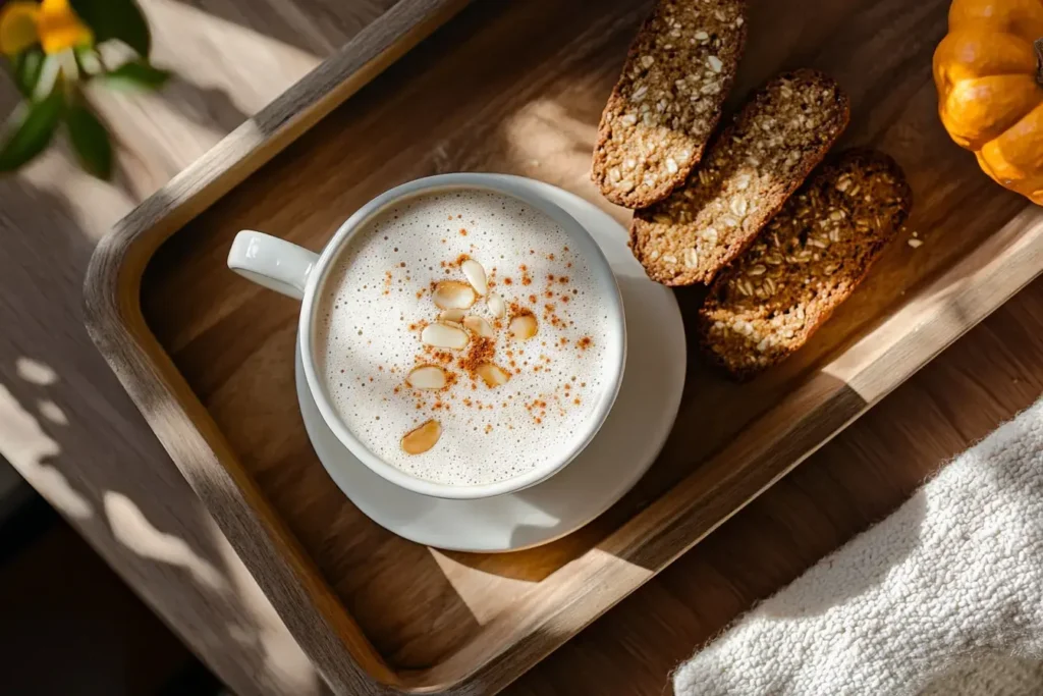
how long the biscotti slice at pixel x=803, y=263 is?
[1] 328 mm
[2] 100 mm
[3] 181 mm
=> 2
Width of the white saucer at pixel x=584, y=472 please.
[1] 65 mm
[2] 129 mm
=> 2
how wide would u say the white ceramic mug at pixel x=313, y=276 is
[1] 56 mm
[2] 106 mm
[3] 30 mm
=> 2
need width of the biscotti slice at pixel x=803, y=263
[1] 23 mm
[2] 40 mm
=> 2
